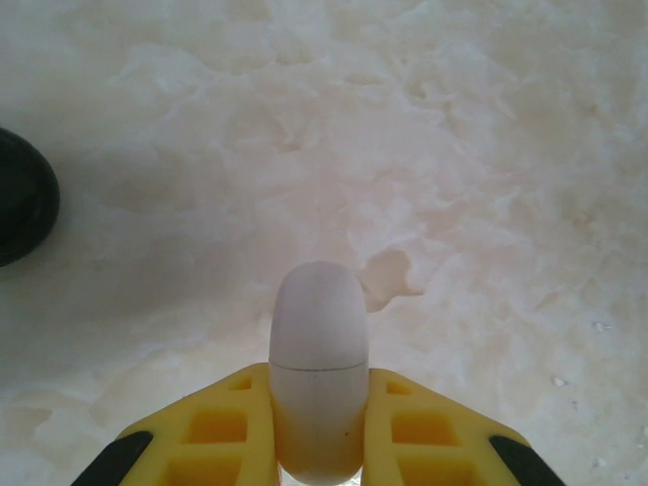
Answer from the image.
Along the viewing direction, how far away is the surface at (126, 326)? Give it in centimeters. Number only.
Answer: 15.0
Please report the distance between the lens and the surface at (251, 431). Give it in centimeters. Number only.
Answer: 6.4
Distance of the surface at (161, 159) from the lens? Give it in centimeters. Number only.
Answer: 16.4
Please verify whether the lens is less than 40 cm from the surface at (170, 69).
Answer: yes
